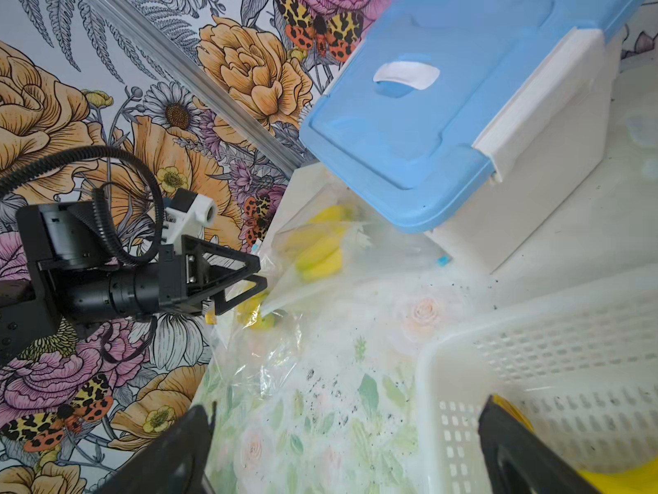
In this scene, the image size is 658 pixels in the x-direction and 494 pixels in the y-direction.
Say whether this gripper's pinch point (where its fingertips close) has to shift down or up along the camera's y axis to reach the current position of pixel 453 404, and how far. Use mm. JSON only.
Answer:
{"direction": "down", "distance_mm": 68}

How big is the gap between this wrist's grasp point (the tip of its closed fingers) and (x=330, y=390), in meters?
0.35

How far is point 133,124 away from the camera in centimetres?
63.2

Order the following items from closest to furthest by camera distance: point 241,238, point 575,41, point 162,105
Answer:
point 575,41
point 162,105
point 241,238

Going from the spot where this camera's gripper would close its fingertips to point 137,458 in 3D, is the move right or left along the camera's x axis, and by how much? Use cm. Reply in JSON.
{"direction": "left", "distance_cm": 5.5}

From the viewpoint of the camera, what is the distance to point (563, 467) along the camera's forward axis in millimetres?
59

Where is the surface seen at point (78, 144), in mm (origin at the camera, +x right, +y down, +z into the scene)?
(-487, -186, 578)

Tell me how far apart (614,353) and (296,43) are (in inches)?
24.47

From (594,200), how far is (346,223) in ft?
1.13

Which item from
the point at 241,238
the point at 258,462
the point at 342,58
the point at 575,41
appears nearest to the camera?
the point at 575,41

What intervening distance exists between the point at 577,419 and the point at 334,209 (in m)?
0.43

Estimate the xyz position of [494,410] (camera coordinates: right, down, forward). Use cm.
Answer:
(5.2, 4.8, 8.2)

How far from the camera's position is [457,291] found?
34.2cm

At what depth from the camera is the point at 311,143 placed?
39.4 cm

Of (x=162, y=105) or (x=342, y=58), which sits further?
(x=162, y=105)

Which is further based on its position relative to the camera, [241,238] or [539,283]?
[241,238]

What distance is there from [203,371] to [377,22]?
78.7cm

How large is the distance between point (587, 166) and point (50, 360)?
35.37 inches

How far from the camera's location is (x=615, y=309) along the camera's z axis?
0.18 m

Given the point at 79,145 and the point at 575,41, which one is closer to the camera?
the point at 575,41

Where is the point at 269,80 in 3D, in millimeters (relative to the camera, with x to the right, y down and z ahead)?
(-131, -343, 639)

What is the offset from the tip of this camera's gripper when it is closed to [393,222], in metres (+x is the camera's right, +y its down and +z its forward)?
(0.049, -0.073, 0.138)

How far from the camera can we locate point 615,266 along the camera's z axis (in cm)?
24.8

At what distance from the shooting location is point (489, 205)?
24.5 cm

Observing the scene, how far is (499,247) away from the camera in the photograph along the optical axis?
0.29 meters

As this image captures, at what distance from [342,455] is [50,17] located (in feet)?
2.82

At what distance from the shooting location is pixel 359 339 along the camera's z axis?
1.352 ft
